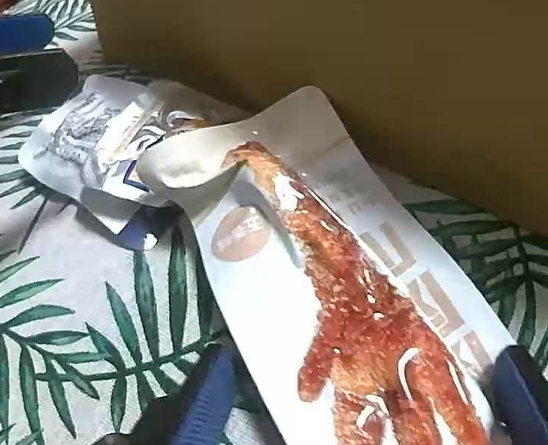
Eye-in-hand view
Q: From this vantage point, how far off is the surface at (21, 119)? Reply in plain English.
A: Around 22.1 cm.
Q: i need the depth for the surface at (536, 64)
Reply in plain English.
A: Somewhere near 10.3 cm.
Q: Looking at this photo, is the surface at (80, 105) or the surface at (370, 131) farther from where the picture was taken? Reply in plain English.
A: The surface at (80, 105) is the more distant one.
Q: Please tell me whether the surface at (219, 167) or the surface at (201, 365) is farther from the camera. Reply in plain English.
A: The surface at (219, 167) is the farther one.
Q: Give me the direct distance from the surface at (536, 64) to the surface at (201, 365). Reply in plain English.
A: approx 11.5 cm
